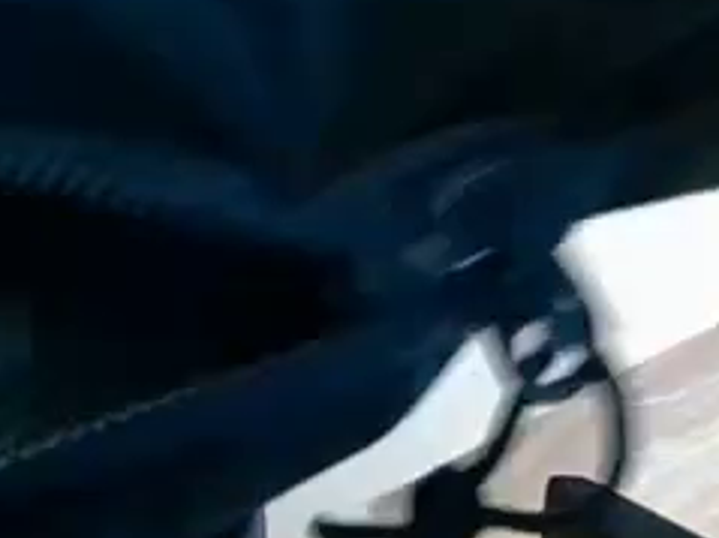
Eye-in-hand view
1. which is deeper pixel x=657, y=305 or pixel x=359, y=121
pixel x=657, y=305
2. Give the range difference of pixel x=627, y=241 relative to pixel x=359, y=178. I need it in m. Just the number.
0.199
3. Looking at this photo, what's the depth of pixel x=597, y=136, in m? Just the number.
0.098
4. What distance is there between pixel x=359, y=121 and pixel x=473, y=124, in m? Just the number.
0.017
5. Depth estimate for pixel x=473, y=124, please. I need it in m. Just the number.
0.096
